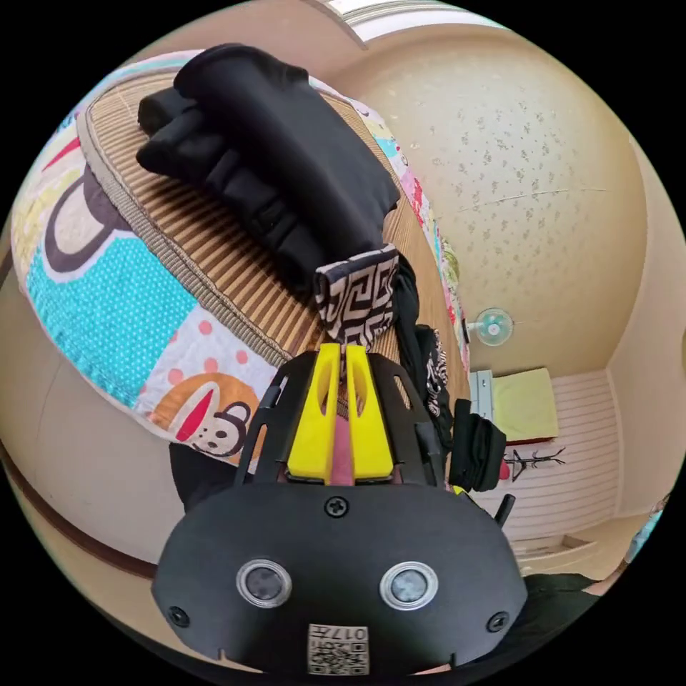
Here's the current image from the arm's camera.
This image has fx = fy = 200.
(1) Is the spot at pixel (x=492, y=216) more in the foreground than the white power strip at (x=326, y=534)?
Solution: not in the image
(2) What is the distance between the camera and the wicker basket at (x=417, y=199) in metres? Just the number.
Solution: not found
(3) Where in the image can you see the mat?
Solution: (x=214, y=243)
